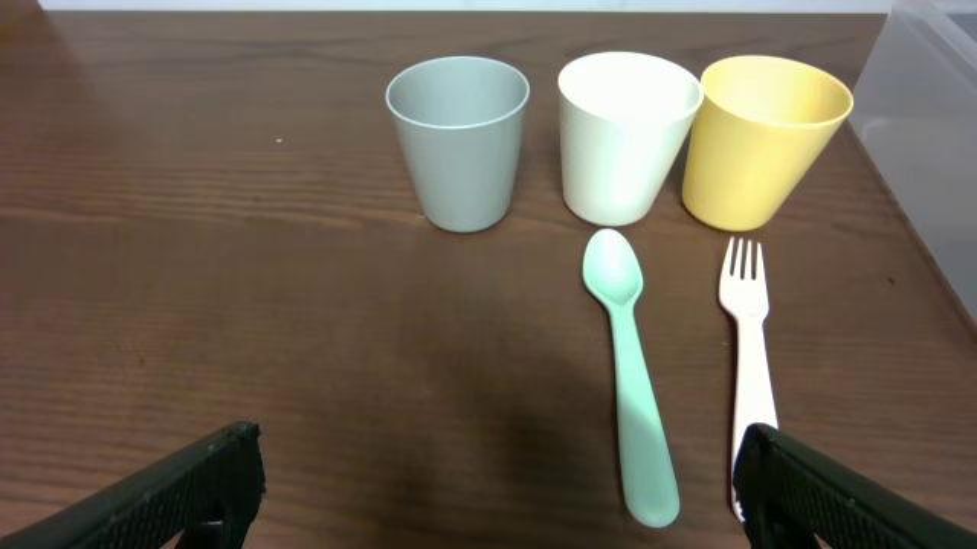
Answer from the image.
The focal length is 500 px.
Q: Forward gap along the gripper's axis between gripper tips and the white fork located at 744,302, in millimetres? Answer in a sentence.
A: The white fork located at 744,302 lies ahead of the gripper tips, along the gripper axis, by 164 mm.
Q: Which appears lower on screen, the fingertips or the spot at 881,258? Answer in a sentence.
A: The fingertips are lower in the photo.
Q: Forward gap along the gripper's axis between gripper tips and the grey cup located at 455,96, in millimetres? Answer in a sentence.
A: The grey cup located at 455,96 lies ahead of the gripper tips, along the gripper axis, by 248 mm.
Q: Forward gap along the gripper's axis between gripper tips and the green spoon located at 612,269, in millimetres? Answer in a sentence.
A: The green spoon located at 612,269 lies ahead of the gripper tips, along the gripper axis, by 184 mm.
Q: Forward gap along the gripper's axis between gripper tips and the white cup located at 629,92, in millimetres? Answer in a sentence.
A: The white cup located at 629,92 lies ahead of the gripper tips, along the gripper axis, by 253 mm.
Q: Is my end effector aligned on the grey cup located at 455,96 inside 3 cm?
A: no
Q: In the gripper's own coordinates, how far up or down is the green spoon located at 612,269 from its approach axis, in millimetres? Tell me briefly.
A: You'd move 48 mm down.
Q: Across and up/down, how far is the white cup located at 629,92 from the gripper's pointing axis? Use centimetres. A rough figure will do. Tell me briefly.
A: You'd move 9 cm right and 4 cm up.
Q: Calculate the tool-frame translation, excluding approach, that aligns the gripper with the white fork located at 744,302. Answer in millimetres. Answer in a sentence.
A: It's 138 mm right and 59 mm down in the gripper's frame.
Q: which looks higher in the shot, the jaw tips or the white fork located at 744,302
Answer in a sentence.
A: In the shot, the white fork located at 744,302 appears higher than the jaw tips.
